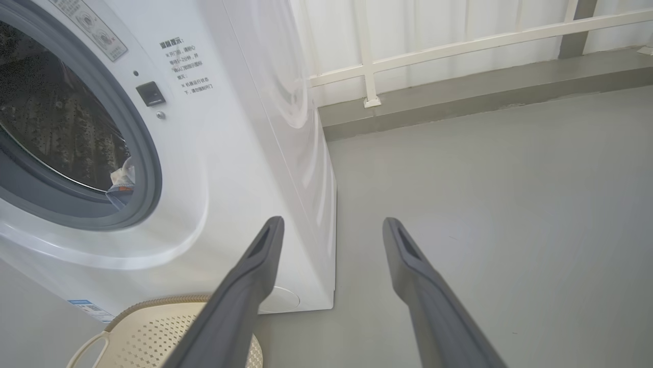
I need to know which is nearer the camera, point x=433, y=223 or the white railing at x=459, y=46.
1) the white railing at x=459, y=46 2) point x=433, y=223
2)
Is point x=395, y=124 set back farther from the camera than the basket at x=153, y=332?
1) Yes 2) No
1)
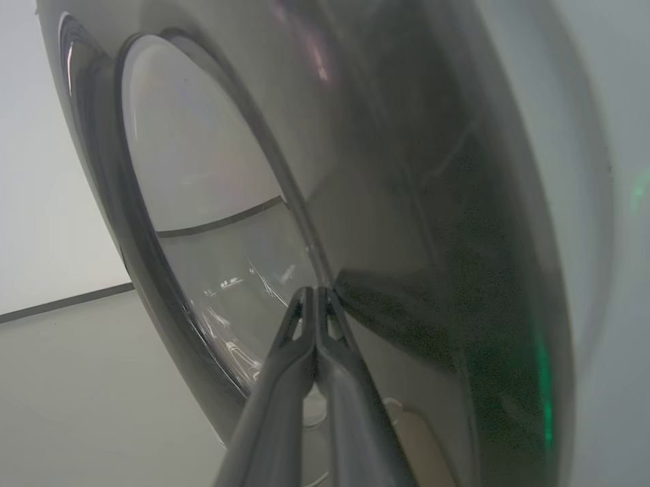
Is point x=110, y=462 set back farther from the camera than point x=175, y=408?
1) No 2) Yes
1)
